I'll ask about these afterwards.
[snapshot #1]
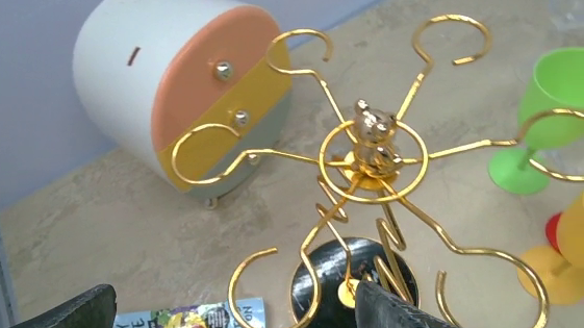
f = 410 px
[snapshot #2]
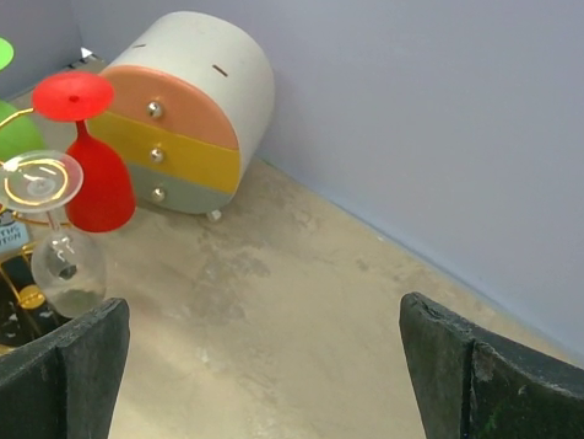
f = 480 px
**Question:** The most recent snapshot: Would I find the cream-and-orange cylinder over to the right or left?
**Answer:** left

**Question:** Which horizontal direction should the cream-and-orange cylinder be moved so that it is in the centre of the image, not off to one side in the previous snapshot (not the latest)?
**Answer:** right

